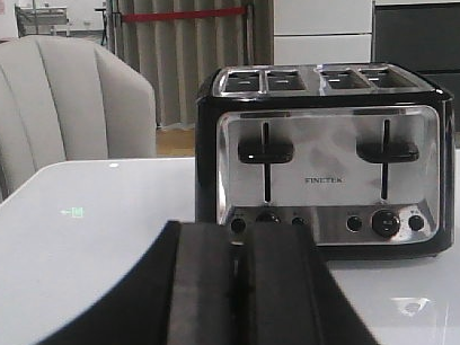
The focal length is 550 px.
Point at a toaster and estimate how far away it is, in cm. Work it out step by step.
Position in the image: (336, 150)
Edge pixels: (196, 163), (453, 159)
Apparent span = sqrt((453 - 196)**2 + (163 - 159)**2) = 257 px
True span ~ 24.8 cm
Depth = focal length * true span / apparent span = 550 * 24.8 / 257 = 53.1 cm
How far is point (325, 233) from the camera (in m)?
0.55
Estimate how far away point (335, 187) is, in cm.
54.5
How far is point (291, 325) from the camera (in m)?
0.08
